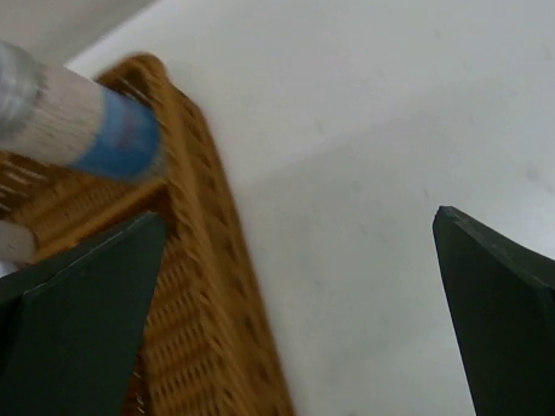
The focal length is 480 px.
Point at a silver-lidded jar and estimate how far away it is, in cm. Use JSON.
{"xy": [49, 114], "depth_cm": 26.7}
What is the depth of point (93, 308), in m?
0.10
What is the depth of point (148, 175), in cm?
34.3
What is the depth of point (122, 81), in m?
0.38
